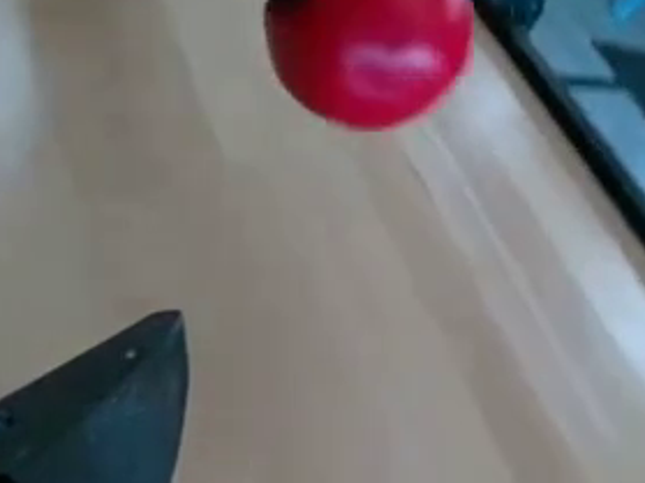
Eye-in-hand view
Comparing point 553,130 and the held tomato at 368,26, the more distant object is point 553,130.
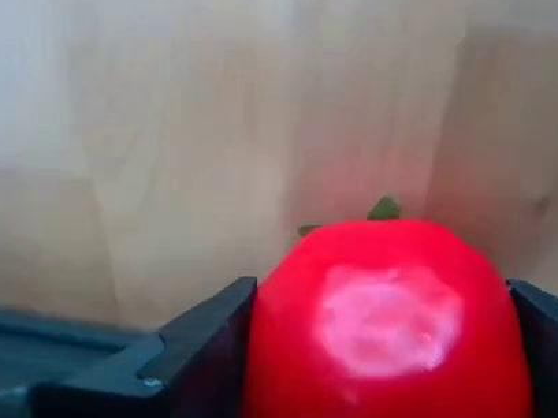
Comparing the red tomato at 384,340 and point 12,370, the more distant object is point 12,370.
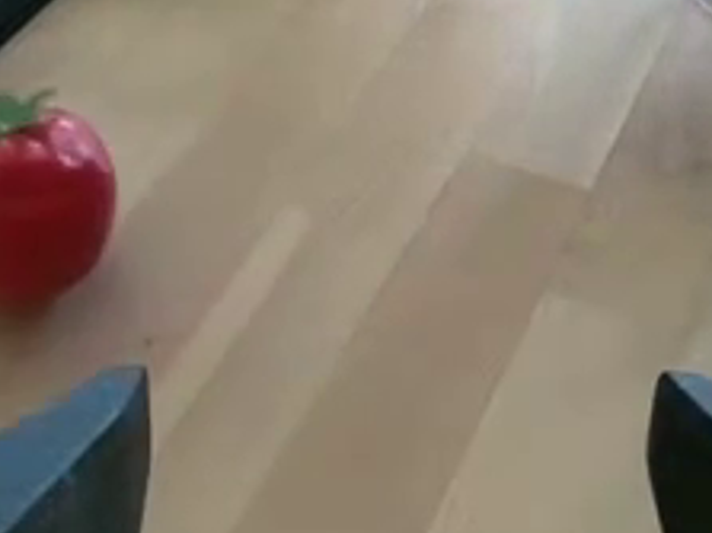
Comparing the red tomato at 4,209 and point 346,68, the more distant object is point 346,68.
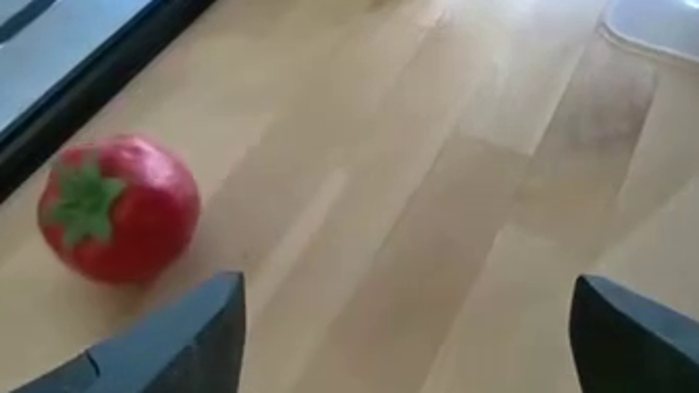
Comparing the red tomato at 121,208 and point 150,25, the more distant object is point 150,25.
